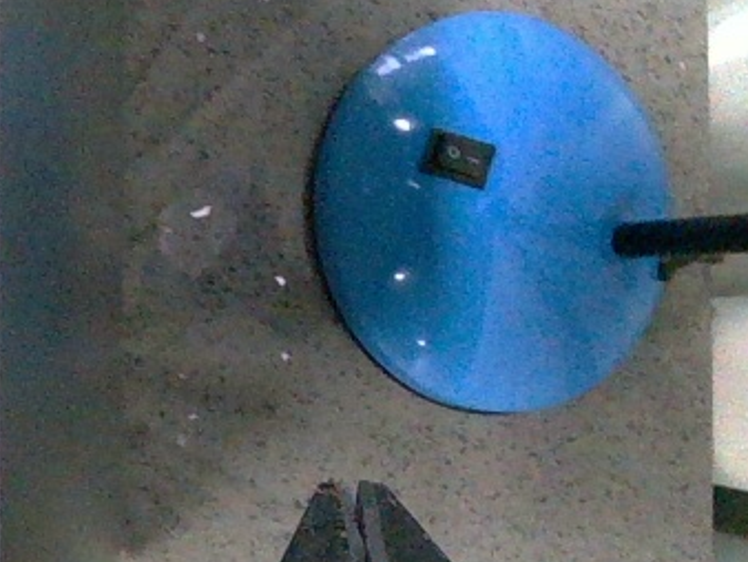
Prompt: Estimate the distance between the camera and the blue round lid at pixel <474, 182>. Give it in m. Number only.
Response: 0.278

